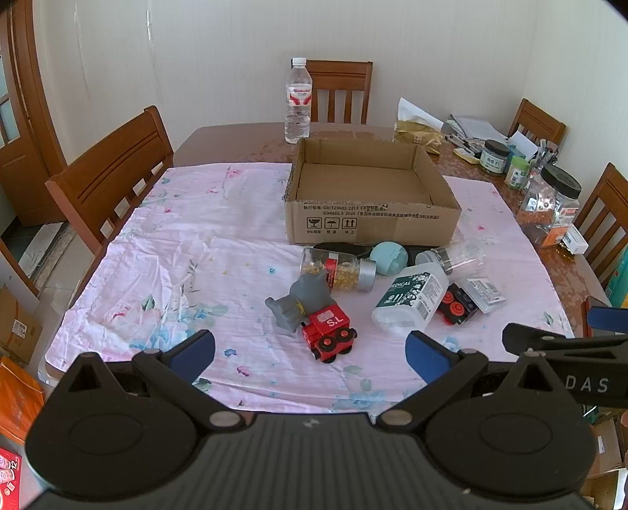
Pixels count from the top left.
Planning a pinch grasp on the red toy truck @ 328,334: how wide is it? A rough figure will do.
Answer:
Approximately 5 centimetres.
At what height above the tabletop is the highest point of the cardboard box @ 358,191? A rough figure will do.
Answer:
Approximately 8 centimetres.
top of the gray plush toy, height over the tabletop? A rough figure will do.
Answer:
Approximately 5 centimetres.
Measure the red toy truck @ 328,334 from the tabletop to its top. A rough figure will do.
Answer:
Approximately 3 centimetres.
